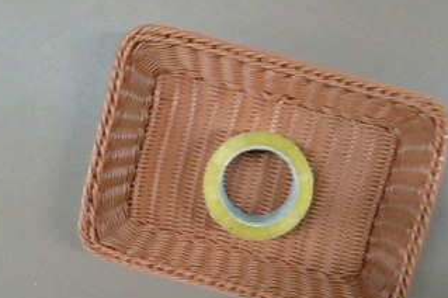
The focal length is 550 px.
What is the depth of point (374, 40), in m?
0.59
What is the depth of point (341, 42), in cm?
59.7
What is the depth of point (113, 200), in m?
0.59
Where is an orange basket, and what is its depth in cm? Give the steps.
Pixel: (186, 89)
Endpoints: (98, 132), (428, 222)
Size in the image = sqrt((428 - 98)^2 + (222 - 132)^2) = 342 px
True size ≈ 34.5 cm
Depth = focal length * true size / size in the image = 550 * 34.5 / 342 = 55.5 cm
